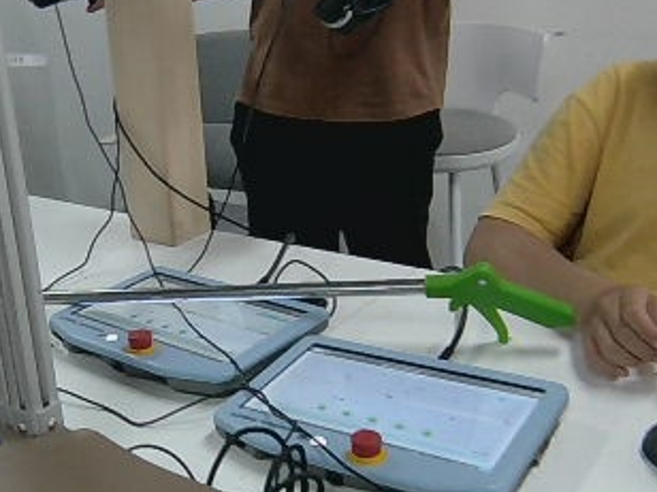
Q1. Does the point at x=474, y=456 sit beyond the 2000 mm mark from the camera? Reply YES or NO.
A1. NO

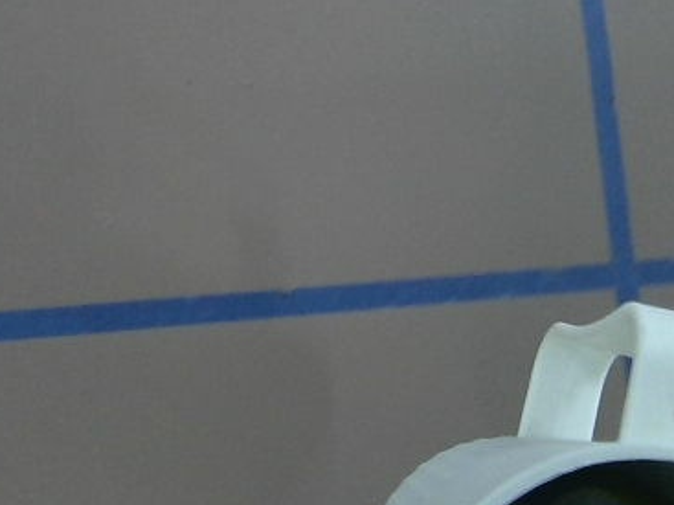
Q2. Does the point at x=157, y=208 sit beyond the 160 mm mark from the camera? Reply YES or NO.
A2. YES

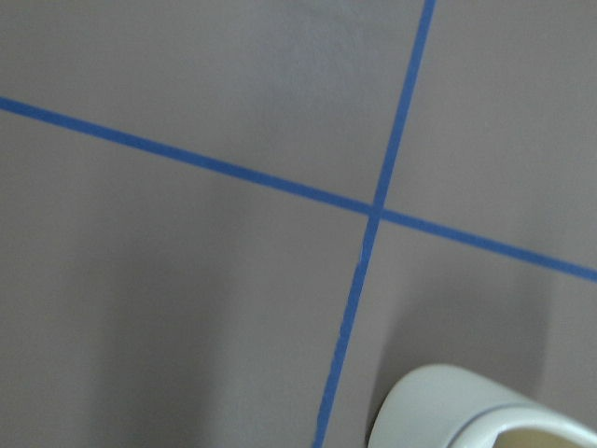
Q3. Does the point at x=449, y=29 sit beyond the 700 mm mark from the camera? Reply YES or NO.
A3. NO

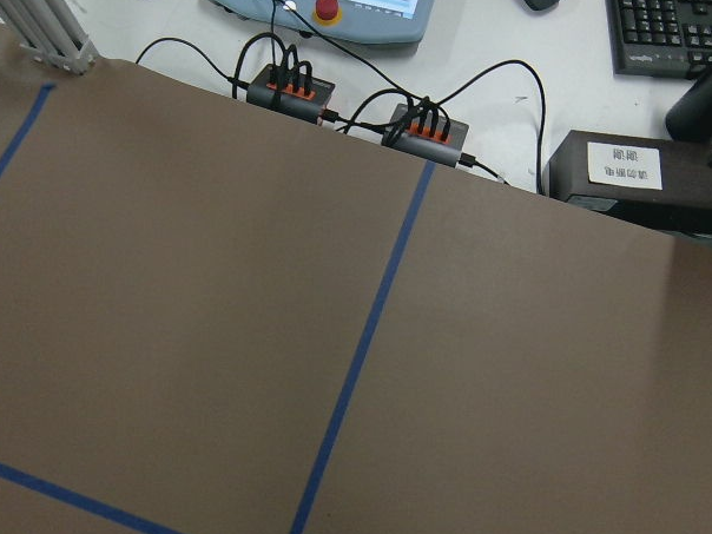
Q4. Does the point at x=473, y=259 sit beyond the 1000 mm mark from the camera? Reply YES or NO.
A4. NO

